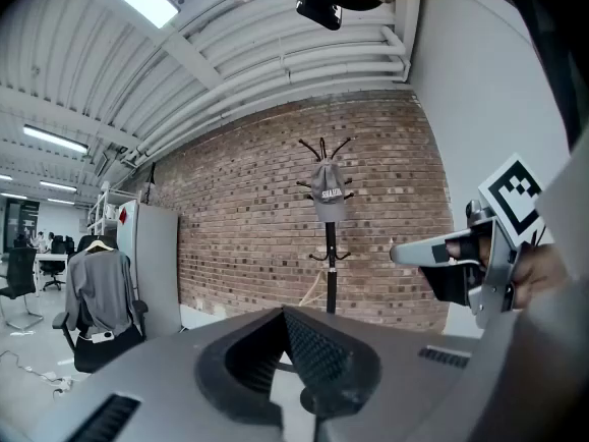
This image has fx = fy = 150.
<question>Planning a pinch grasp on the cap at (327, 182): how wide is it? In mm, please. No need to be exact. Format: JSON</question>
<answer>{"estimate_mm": 141}</answer>
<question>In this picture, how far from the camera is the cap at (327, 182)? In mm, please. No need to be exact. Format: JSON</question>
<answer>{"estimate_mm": 617}</answer>
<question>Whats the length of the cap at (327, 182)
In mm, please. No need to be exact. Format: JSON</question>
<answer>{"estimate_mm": 271}</answer>
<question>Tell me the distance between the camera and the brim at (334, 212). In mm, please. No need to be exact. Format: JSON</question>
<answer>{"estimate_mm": 641}</answer>
